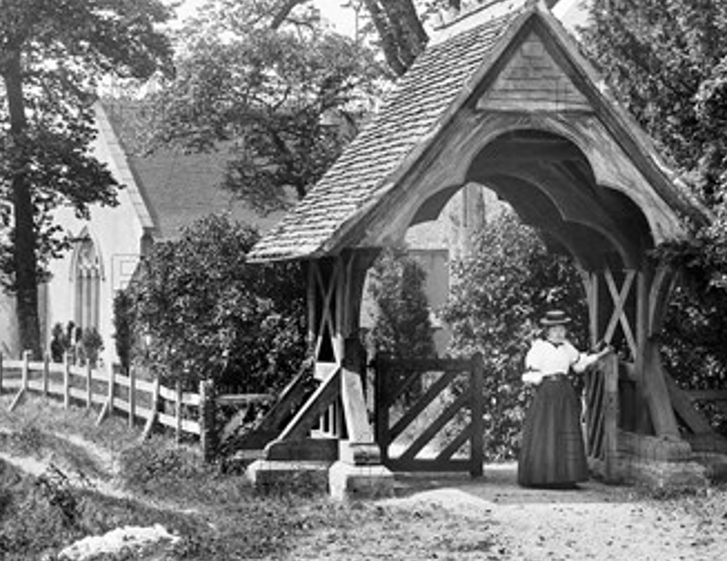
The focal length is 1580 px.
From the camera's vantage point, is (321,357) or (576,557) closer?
(576,557)

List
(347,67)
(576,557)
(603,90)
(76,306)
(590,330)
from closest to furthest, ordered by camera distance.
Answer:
(576,557)
(603,90)
(590,330)
(347,67)
(76,306)

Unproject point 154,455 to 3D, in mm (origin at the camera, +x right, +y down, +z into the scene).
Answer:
(-2776, 2317, 21062)

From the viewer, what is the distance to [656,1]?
68.0 ft

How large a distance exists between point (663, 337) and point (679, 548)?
6.37 m

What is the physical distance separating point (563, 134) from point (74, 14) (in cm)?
2175

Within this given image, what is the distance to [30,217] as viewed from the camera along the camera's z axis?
36500 mm

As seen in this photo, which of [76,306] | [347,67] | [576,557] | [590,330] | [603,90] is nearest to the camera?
[576,557]

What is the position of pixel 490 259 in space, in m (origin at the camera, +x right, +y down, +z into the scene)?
(1.76, -0.29, 22.01)

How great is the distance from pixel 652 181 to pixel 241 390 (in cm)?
819

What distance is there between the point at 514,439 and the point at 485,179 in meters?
5.02

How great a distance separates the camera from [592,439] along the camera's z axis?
18601mm

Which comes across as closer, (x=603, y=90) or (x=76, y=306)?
(x=603, y=90)

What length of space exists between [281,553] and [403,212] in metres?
4.19

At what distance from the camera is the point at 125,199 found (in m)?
41.5

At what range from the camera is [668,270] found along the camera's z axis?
1713cm

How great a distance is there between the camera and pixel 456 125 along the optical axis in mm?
16029

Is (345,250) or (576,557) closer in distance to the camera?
(576,557)

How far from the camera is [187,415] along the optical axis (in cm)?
2199

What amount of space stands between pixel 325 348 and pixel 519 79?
12.7ft

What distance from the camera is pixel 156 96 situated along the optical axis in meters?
31.0

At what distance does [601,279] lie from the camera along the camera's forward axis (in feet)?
60.9

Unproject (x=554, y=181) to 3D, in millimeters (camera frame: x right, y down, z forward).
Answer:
(2124, -1100, 17618)
